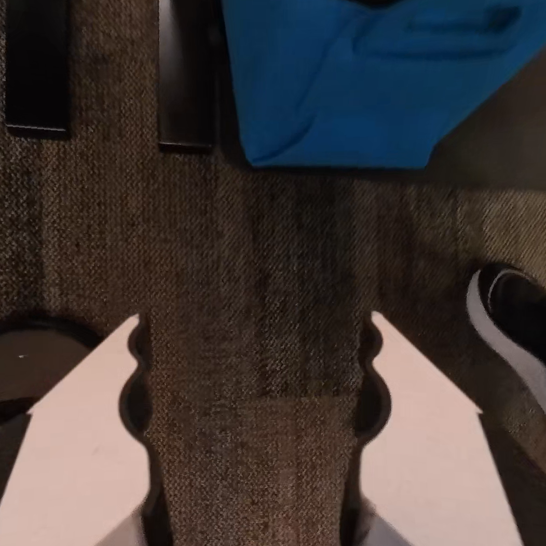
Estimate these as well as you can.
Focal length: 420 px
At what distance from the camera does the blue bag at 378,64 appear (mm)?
473 mm
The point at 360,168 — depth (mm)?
721 mm
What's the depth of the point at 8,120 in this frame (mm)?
597 mm
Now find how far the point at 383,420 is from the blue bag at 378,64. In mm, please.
458 mm
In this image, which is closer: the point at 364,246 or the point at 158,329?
The point at 158,329
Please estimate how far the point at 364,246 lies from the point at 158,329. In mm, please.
349 mm
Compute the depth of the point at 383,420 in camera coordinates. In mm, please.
84 mm
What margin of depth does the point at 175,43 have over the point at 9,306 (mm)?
104 mm
